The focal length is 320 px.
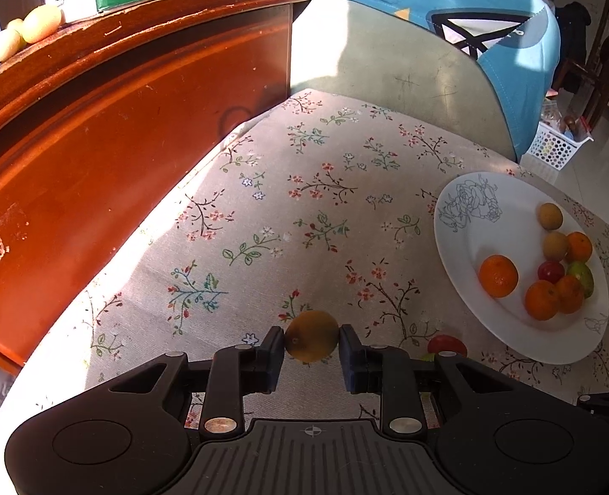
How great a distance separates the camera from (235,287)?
0.213 m

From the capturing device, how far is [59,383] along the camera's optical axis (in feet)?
0.507

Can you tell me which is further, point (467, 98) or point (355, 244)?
point (467, 98)

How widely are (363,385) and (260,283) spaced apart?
0.425ft

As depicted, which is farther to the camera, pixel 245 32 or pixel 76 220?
pixel 245 32

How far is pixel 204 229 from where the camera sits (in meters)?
0.243

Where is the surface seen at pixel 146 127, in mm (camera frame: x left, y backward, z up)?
(125, -213, 95)

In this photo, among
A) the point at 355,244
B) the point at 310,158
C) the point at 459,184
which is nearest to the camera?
the point at 355,244

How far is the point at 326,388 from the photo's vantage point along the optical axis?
0.173 m

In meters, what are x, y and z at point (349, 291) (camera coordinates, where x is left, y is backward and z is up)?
(-0.031, -0.215, -0.030)

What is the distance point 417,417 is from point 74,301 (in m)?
0.247

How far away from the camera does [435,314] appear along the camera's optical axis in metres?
0.204

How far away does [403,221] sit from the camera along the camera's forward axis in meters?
0.252

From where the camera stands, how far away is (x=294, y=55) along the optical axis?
367mm

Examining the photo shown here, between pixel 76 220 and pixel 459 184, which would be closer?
pixel 76 220

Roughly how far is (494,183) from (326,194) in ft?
0.571

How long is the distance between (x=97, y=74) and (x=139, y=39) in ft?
0.114

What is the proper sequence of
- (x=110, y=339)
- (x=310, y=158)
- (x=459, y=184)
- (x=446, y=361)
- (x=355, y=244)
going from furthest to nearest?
(x=310, y=158) → (x=459, y=184) → (x=355, y=244) → (x=110, y=339) → (x=446, y=361)

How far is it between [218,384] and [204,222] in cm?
18.8

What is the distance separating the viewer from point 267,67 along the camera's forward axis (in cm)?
32.1

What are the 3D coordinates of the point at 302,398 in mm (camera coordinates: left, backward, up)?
(2, -168, -87)

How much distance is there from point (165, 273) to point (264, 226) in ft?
0.278

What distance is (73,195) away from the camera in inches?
6.92
